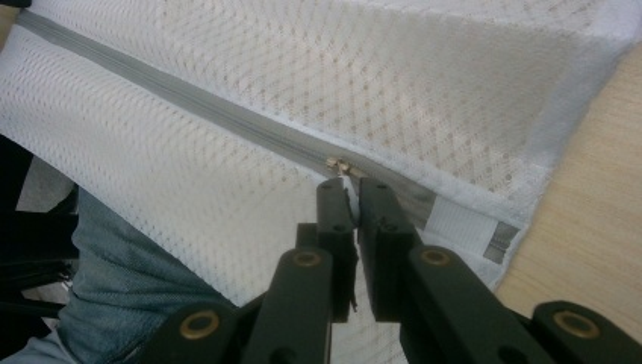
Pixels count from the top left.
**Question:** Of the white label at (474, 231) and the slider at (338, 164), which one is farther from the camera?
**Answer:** The slider.

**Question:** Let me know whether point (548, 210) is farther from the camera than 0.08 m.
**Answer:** Yes.

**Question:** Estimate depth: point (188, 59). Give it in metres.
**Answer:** Roughly 0.198 m.

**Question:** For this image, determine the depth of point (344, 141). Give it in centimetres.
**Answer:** Roughly 15.4 cm.

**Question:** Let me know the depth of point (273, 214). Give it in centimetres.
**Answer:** Roughly 17.3 cm.

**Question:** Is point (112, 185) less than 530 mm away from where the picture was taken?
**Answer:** Yes.

